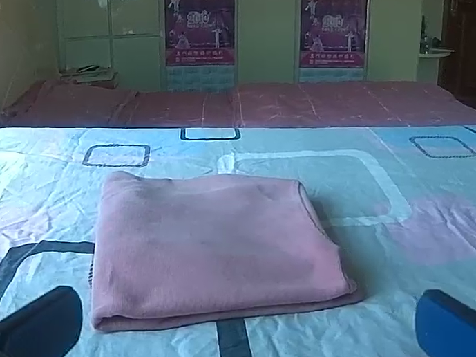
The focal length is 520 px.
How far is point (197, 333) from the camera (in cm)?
42.9
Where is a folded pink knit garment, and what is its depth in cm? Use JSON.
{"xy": [211, 250], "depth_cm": 50.5}
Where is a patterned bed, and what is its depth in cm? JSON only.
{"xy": [436, 240], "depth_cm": 59.1}
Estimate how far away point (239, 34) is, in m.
2.829
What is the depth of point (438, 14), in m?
3.289
